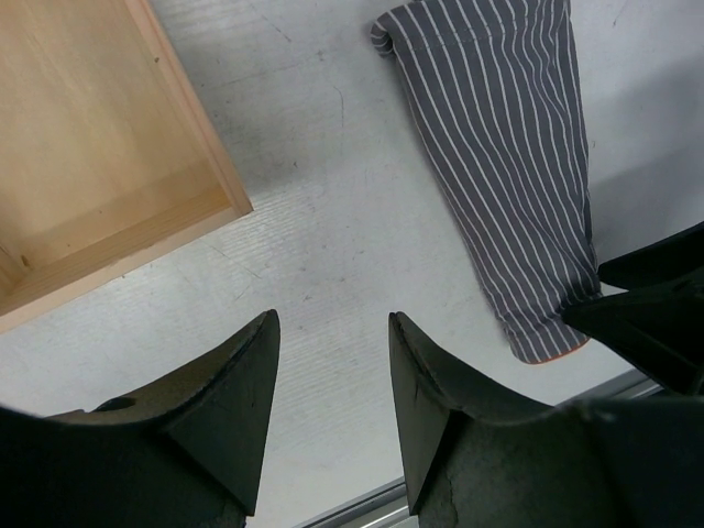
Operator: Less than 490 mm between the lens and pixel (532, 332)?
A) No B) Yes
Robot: B) Yes
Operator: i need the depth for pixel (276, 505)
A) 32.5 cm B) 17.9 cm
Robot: A) 32.5 cm
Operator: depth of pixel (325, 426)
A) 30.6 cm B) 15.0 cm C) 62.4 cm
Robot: A) 30.6 cm
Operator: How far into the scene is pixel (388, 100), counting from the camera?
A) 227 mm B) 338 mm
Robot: A) 227 mm
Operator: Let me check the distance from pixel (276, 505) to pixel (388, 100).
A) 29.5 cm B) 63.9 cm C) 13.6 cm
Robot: A) 29.5 cm
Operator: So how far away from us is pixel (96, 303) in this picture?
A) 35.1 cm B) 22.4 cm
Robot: B) 22.4 cm
